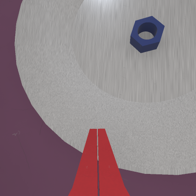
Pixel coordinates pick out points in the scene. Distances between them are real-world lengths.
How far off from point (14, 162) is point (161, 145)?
0.463ft

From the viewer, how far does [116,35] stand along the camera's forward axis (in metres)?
0.145

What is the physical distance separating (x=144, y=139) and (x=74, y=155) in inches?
2.65

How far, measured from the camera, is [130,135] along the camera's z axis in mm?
119

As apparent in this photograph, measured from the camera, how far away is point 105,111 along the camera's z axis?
130mm

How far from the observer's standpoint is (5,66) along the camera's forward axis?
6.60 inches

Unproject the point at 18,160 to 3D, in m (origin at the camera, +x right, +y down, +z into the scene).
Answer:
(-0.080, 0.063, 0.147)

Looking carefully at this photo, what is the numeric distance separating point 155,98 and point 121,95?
0.096 feet

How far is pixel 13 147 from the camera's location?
150mm

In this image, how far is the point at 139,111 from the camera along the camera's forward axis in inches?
5.01

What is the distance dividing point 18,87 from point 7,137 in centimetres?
5.5

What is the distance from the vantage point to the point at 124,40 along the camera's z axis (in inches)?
5.62

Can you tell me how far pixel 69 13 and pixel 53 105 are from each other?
4.01 inches

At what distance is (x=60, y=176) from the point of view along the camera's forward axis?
137mm

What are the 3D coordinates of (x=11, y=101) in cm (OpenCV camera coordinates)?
(-9.4, 0.4, 15.9)

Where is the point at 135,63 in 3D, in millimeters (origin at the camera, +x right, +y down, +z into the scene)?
(36, -33, 137)

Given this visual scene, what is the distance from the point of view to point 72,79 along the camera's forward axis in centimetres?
14.2
